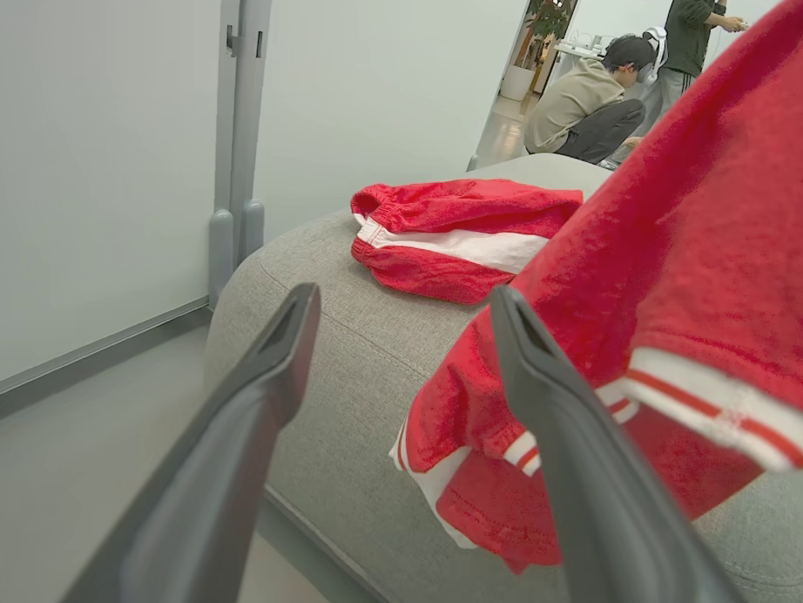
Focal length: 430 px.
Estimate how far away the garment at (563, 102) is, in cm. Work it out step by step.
Physical size ≈ 23.1 cm
Endpoints: (549, 85), (578, 121)
Size in the image = √((578 - 549)² + (121 - 85)²) = 46 px
Depth = focal length · physical size / size in the image = 430 · 23.1 / 46 = 215.9 cm
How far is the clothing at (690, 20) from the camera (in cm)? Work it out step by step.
Physical size ≈ 24.5 cm
Endpoints: (669, 11), (710, 29)
Size in the image = √((710 - 669)² + (29 - 11)²) = 45 px
Depth = focal length · physical size / size in the image = 430 · 24.5 / 45 = 234.1 cm
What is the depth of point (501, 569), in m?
0.293
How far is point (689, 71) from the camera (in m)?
2.343
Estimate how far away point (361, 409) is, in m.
0.335
